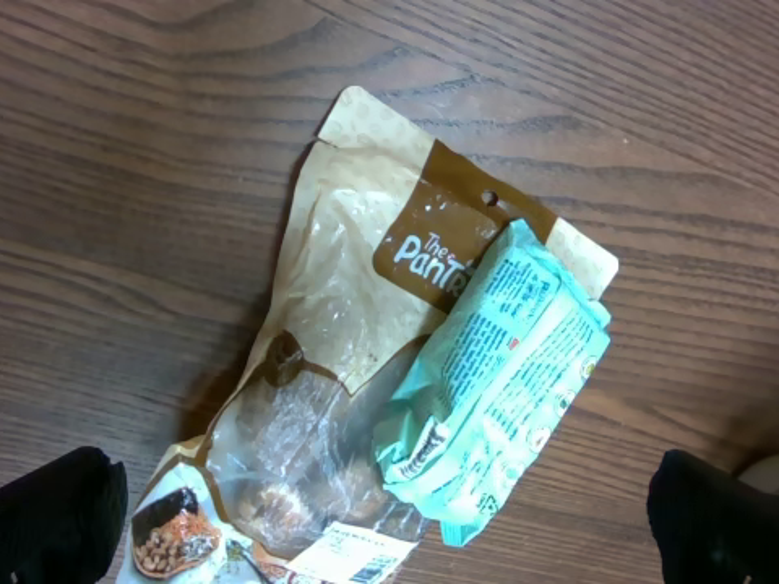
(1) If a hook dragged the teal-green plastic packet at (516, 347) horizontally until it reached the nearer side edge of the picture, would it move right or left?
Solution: right
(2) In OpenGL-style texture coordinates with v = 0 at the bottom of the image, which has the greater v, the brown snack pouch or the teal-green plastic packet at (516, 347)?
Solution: the brown snack pouch
